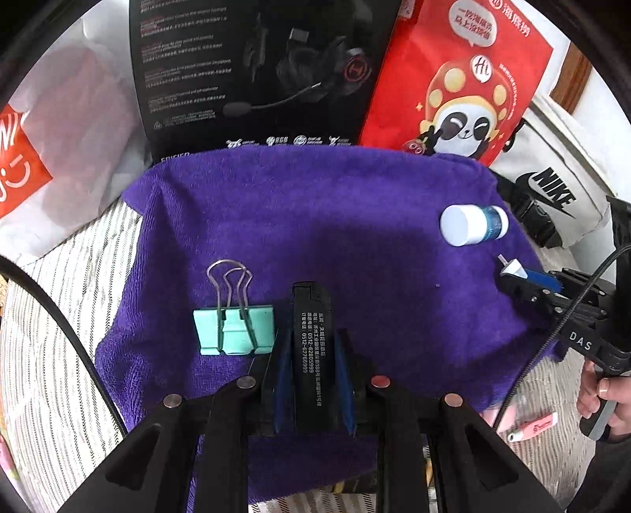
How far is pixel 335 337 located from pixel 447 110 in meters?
0.243

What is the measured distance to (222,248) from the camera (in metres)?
0.152

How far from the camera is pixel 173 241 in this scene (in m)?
0.133

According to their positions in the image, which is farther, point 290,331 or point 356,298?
point 356,298

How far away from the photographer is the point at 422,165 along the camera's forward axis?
0.647 ft

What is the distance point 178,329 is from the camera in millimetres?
112

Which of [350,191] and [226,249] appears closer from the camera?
[226,249]

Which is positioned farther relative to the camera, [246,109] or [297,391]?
[246,109]

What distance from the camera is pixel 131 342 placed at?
0.274ft

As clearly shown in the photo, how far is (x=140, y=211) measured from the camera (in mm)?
137

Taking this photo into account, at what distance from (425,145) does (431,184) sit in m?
0.049

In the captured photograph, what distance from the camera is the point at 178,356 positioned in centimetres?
10.5

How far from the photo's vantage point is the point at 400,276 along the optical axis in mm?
163

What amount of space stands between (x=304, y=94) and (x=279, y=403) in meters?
0.216

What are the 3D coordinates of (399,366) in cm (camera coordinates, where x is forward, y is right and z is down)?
(13.1, 5.3, 5.6)

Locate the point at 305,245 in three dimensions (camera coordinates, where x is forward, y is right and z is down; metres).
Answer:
(0.163, -0.004, -0.019)

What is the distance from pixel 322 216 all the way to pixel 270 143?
0.307ft

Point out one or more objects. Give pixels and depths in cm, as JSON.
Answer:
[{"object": "black lighter", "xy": [312, 347], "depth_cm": 11.4}, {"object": "teal binder clip", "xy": [235, 326], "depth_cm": 11.5}, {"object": "purple towel", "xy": [316, 221], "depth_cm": 17.4}]
